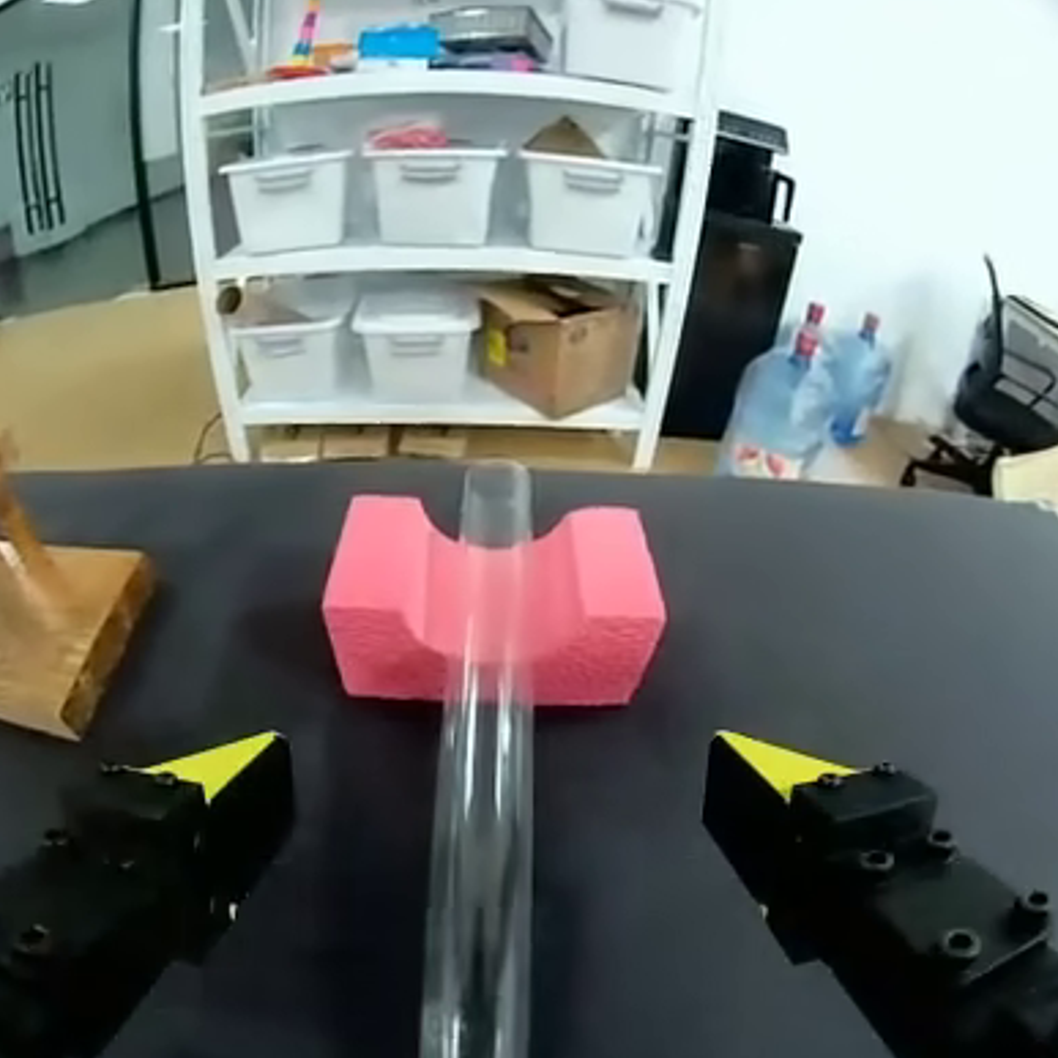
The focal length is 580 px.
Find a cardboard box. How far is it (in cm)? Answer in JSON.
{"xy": [559, 337], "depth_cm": 127.7}
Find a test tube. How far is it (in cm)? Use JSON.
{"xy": [490, 742], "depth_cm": 11.1}
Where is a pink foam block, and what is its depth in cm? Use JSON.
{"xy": [400, 583], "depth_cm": 13.6}
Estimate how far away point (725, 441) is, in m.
1.535
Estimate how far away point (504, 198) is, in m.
1.221
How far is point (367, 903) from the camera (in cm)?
11.0
